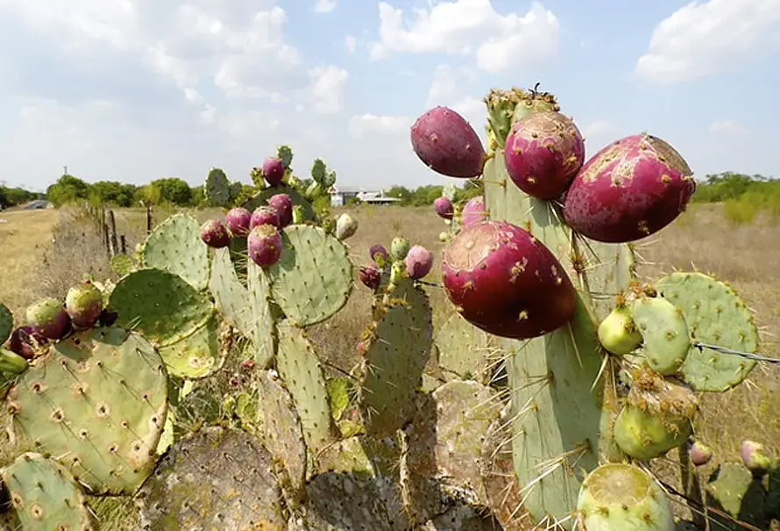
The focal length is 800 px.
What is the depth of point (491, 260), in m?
0.388
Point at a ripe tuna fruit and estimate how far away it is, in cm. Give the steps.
Position in the image: (507, 281)
Edges: (449, 244), (568, 319)
Apparent size = √((568 - 449)² + (319 - 244)²) = 141 px
Physical size ≈ 7.0 cm
Distance = focal length × physical size / apparent size = 800 × 7.0 / 141 = 39.7 cm
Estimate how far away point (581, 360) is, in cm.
47.4
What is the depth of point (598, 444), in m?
0.474
